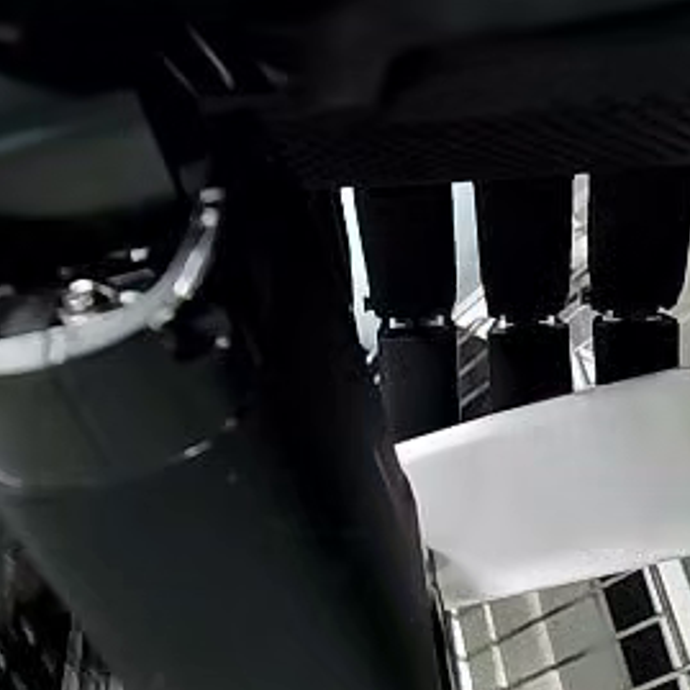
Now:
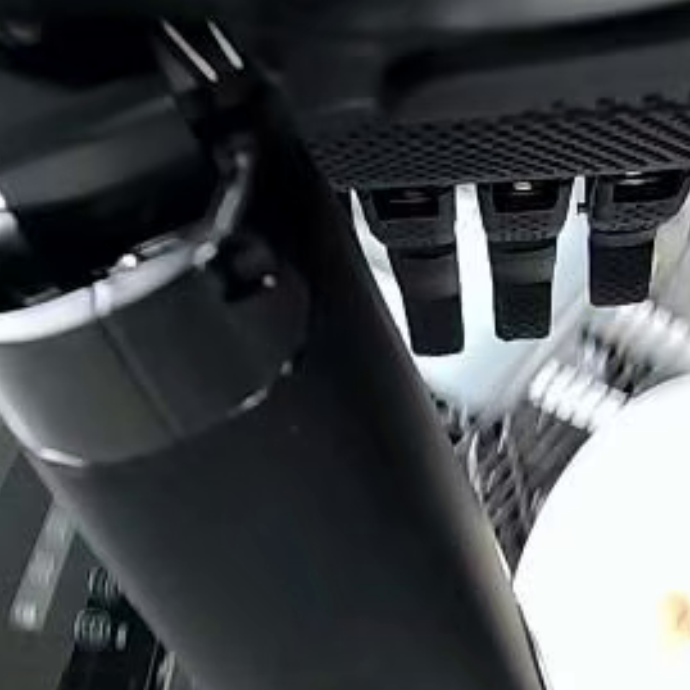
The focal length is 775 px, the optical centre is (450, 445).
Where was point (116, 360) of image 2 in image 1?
on the gripper
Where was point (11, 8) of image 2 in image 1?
on the gripper
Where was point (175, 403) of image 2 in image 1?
on the gripper
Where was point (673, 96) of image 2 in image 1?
on the gripper
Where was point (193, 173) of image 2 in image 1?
on the gripper
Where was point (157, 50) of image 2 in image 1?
on the gripper
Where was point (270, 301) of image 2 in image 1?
on the gripper
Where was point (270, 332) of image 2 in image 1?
on the gripper
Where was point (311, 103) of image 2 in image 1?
on the gripper
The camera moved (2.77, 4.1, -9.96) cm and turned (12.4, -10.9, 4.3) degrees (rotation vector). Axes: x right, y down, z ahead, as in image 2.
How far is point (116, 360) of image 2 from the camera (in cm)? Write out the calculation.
Match in image 1: it moves with the camera, so can't triangulate
Estimated depth ≈ 5.6 cm
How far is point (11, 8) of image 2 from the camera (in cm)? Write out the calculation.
Match in image 1: it moves with the camera, so can't triangulate
Estimated depth ≈ 4.8 cm
